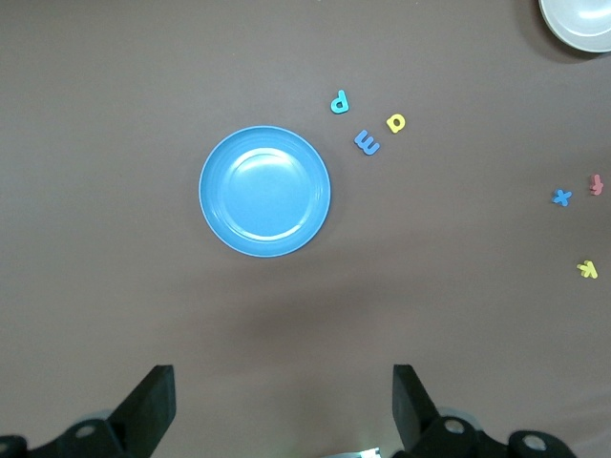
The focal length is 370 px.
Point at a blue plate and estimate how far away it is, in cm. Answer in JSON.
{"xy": [263, 181], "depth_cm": 57.3}
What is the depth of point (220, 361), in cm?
62.6
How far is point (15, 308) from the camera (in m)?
0.60
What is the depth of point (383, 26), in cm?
54.6
